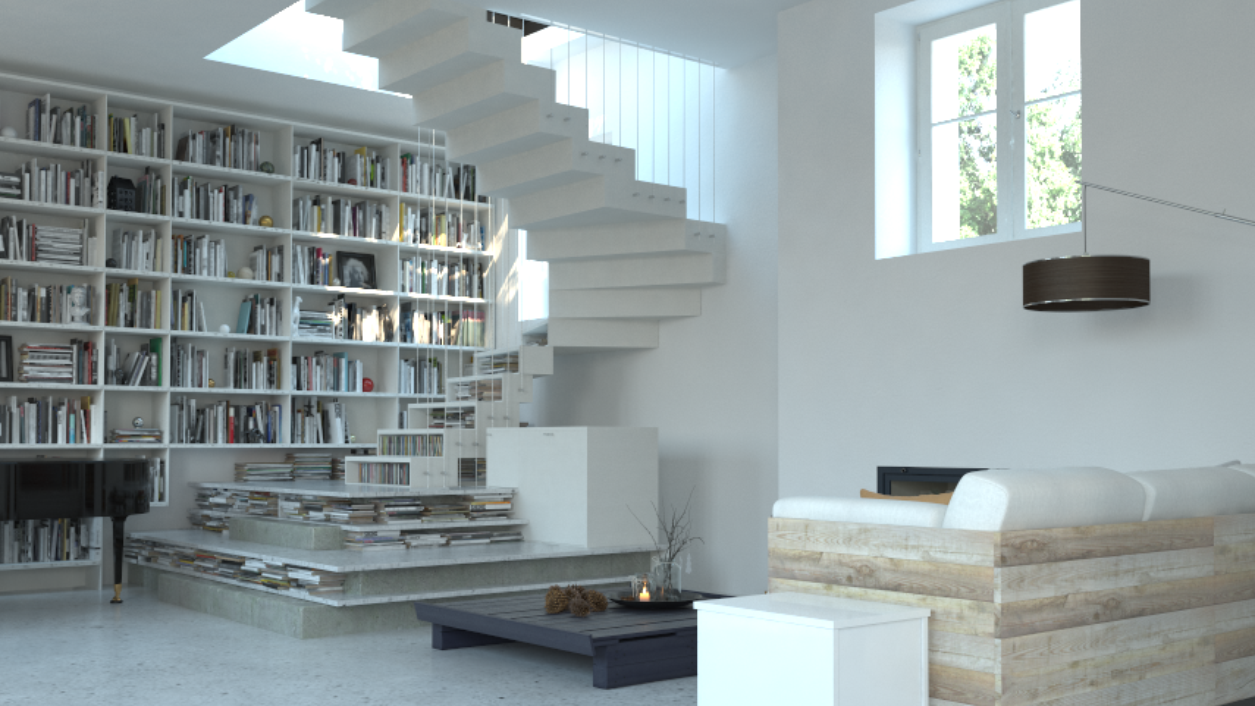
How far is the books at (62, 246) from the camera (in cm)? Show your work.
Opposite edges: (37, 247), (82, 247)
True size ≈ 28.5 cm
Size in pixels = 82 − 37 = 45 px
Focal length ≈ 1300 px
Distance = focal length × true size ÷ size in pixels = 1300 × 28.5 ÷ 45 = 823.3 cm
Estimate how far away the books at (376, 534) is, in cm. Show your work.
Opposite edges: (346, 534), (401, 533)
True size ≈ 29.8 cm
Size in pixels = √((401 − 346)² + (534 − 533)²) = 55 px
Distance = focal length × true size ÷ size in pixels = 1300 × 29.8 ÷ 55 = 704.4 cm
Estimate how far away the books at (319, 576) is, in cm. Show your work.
Opposite edges: (287, 573), (343, 580)
True size ≈ 28.0 cm
Size in pixels = √((343 − 287)² + (580 − 573)²) = 56 px
Distance = focal length × true size ÷ size in pixels = 1300 × 28.0 ÷ 56 = 650.0 cm
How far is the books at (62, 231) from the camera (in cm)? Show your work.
Opposite edges: (37, 229), (82, 232)
True size ≈ 28.3 cm
Size in pixels = √((82 − 37)² + (232 − 229)²) = 45 px
Distance = focal length × true size ÷ size in pixels = 1300 × 28.3 ÷ 45 = 817.6 cm
